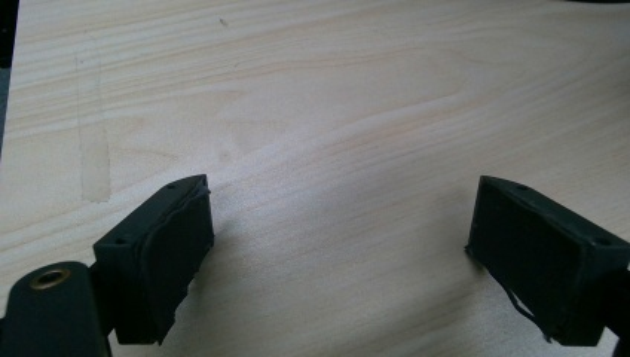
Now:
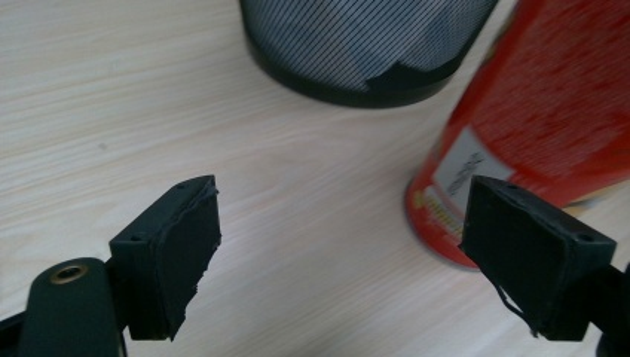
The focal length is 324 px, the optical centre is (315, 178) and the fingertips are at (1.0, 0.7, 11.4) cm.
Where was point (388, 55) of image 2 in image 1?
out of view
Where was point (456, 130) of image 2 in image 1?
out of view
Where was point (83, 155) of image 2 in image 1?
[201, 31]
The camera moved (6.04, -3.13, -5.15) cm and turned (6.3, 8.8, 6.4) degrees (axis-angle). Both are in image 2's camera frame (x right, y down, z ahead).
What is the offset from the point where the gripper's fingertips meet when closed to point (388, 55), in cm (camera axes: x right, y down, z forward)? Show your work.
Match in image 1: out of view, so can't triangulate
Depth ≈ 20.4 cm
Right of the camera = (x - centre x) * depth / focal length = (388 - 315) * 20.4 / 324 = 4.6 cm
Down from the camera = (y - centre y) * depth / focal length = (55 - 178) * 20.4 / 324 = -7.7 cm
From the fingertips = (right, down, depth) - fingertips = (4.6, -7.7, 20.4) - (1.0, 0.7, 11.4) = (3.6, -8.4, 9.0) cm
Between the fingers? no
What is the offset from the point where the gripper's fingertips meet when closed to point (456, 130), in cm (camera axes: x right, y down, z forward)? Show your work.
Match in image 1: out of view, so can't triangulate
Depth ≈ 13.3 cm
Right of the camera = (x - centre x) * depth / focal length = (456 - 315) * 13.3 / 324 = 5.8 cm
Down from the camera = (y - centre y) * depth / focal length = (130 - 178) * 13.3 / 324 = -2.0 cm
From the fingertips = (right, down, depth) - fingertips = (5.8, -2.0, 13.3) - (1.0, 0.7, 11.4) = (4.8, -2.7, 1.9) cm
Between the fingers? no
